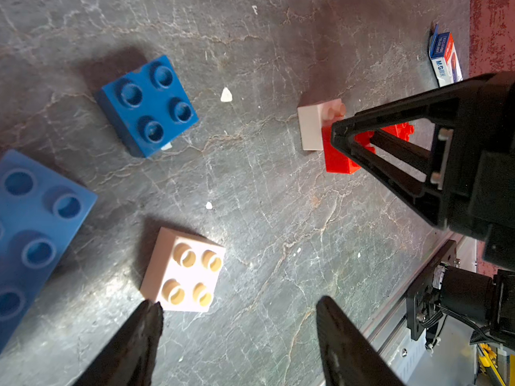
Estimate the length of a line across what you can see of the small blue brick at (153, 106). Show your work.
Real span ≈ 3.4 cm
Endpoints: (114, 127), (184, 90)
Span in the image = √((184 - 114)² + (127 - 90)²) = 79 px
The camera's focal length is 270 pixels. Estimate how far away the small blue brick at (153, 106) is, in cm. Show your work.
Distance from the camera = focal length · real span / span in the image = 270 · 3.4 / 79 = 11.6 cm
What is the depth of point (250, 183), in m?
0.177
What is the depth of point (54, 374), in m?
0.112
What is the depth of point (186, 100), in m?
0.125
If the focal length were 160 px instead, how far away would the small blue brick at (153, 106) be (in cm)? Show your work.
Distance from the camera = focal length · real span / span in the image = 160 · 3.4 / 79 = 6.9 cm
